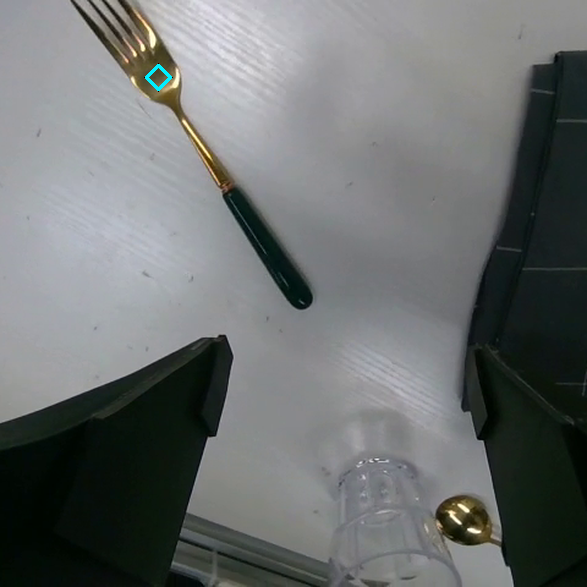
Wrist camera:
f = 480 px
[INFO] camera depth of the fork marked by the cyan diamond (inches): 9.6
